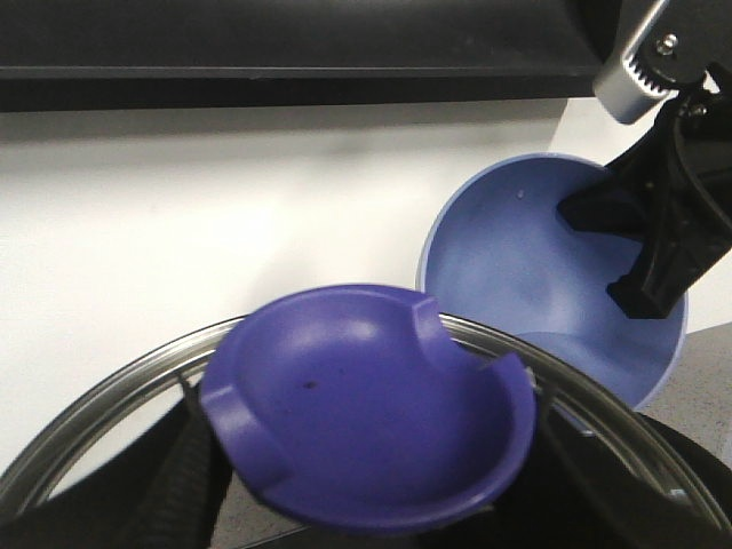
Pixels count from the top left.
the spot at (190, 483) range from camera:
9.1 centimetres.
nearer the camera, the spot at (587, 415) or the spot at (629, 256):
The spot at (587, 415).
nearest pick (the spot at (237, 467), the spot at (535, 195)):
The spot at (237, 467).
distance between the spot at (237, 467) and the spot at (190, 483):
0.8 centimetres.
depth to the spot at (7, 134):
34.1 centimetres.
